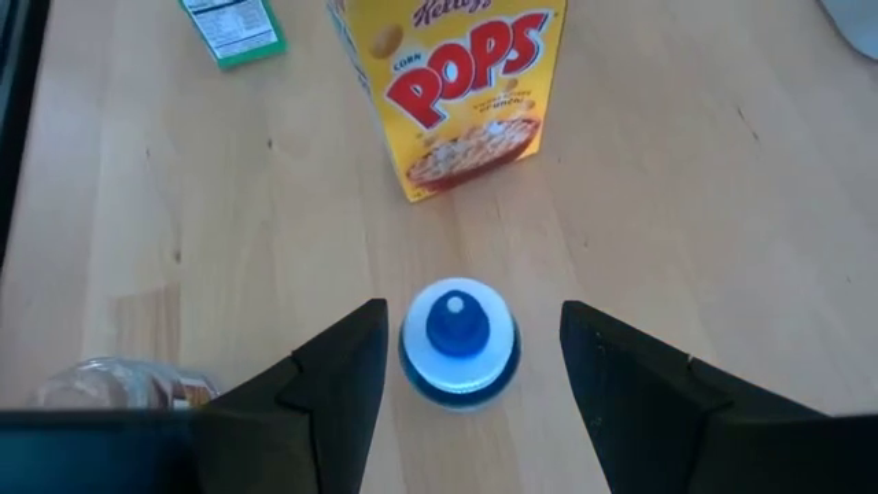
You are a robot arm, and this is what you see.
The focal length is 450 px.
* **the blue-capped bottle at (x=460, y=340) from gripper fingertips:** 9 mm
